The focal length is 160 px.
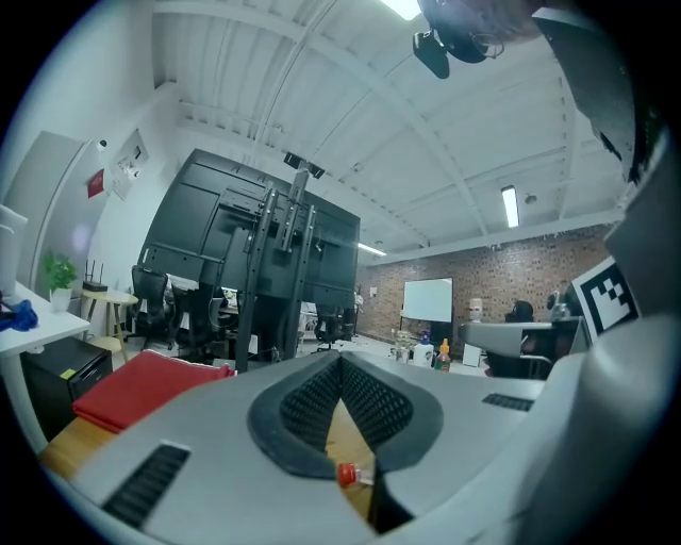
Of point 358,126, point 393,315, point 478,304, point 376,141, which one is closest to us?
point 358,126

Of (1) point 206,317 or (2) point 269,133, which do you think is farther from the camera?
(2) point 269,133

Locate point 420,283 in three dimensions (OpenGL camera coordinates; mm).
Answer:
(1929, -352, -3600)

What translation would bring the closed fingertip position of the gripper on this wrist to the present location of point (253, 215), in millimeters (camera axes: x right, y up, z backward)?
(-426, 313, -596)

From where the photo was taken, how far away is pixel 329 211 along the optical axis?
3.568 feet

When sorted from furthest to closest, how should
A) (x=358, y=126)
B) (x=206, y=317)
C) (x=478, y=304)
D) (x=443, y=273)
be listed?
1. (x=443, y=273)
2. (x=478, y=304)
3. (x=358, y=126)
4. (x=206, y=317)

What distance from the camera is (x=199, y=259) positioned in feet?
1.933

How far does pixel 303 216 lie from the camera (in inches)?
33.46

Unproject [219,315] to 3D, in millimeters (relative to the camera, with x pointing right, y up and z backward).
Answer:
(-1392, -541, -1575)

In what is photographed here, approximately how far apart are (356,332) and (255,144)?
234.79 inches

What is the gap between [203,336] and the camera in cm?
129.0

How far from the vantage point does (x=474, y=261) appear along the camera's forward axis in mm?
3154

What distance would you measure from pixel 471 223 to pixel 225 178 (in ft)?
14.432

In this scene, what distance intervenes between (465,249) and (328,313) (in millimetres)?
3590

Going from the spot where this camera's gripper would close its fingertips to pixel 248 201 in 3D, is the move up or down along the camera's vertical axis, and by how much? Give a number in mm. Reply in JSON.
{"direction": "up", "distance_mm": 383}

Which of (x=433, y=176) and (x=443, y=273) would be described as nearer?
(x=433, y=176)

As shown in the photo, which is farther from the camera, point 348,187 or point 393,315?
point 393,315

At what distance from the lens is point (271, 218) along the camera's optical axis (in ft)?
2.359

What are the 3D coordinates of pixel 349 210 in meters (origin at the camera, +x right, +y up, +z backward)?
(0.211, 1.301, -3.433)

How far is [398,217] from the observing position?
3431 mm

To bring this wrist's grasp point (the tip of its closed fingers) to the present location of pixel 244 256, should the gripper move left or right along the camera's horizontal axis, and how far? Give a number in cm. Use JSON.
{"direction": "left", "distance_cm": 46.6}

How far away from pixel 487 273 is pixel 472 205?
5.422 feet

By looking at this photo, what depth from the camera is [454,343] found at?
10.041 ft

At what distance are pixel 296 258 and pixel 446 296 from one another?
10.941 ft

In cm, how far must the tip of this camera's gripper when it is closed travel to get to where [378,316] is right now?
539.3

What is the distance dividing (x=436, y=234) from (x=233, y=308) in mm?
4709

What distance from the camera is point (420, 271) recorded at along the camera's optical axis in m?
4.284
